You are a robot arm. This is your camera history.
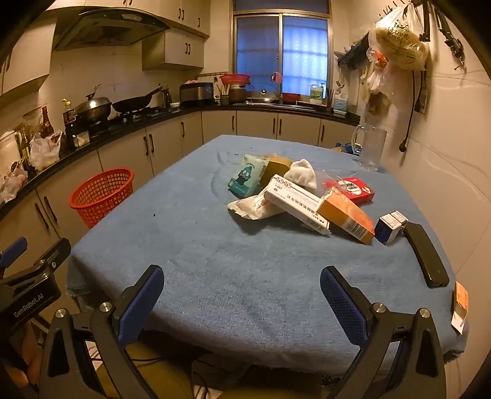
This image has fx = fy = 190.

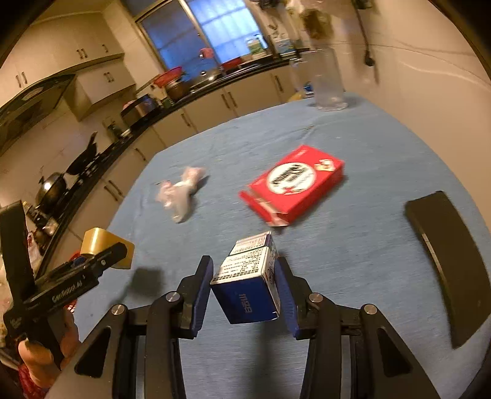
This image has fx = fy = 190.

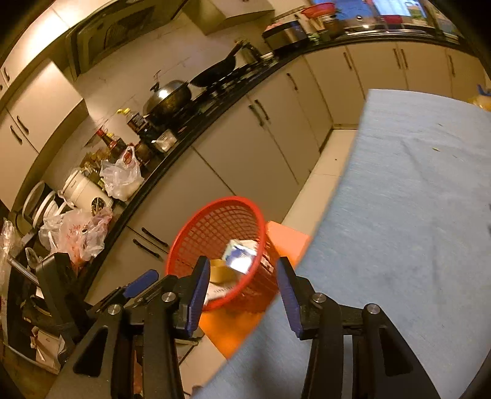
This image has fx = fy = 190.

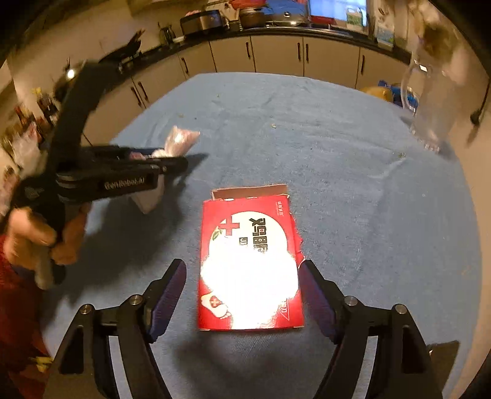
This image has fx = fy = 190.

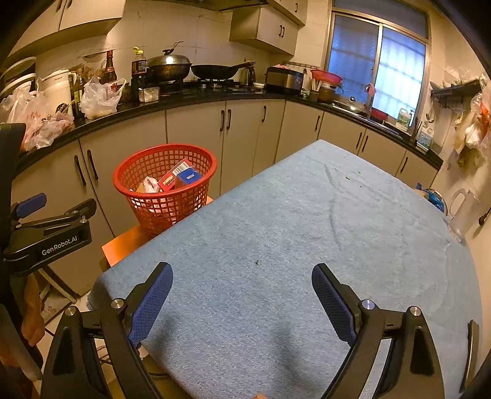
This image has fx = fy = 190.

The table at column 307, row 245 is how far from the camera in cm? 22.3
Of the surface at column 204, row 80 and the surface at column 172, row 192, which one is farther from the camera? surface at column 204, row 80
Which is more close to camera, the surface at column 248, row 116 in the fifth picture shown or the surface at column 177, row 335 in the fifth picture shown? surface at column 177, row 335 in the fifth picture shown
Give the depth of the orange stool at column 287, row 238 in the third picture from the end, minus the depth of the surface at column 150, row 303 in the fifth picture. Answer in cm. 35.8
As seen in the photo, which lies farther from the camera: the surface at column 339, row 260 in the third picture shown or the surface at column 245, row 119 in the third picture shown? surface at column 245, row 119 in the third picture shown
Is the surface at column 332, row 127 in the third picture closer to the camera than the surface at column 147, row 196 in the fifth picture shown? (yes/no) No
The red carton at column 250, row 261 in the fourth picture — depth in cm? 12.4
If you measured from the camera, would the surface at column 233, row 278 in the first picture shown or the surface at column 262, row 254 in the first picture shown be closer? surface at column 233, row 278 in the first picture shown
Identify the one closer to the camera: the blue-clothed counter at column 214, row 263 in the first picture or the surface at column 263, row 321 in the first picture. surface at column 263, row 321 in the first picture
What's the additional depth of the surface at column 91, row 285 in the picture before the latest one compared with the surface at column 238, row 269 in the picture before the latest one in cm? 3.1
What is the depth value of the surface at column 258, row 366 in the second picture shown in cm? 11.5
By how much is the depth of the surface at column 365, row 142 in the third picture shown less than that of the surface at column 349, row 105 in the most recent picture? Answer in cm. 125.2
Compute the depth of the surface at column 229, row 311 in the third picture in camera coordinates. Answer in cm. 40.0
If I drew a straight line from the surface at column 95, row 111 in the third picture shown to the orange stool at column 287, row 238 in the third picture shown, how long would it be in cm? 119.9
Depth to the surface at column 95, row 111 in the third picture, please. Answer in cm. 73.4
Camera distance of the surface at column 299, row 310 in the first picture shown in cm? 16.7
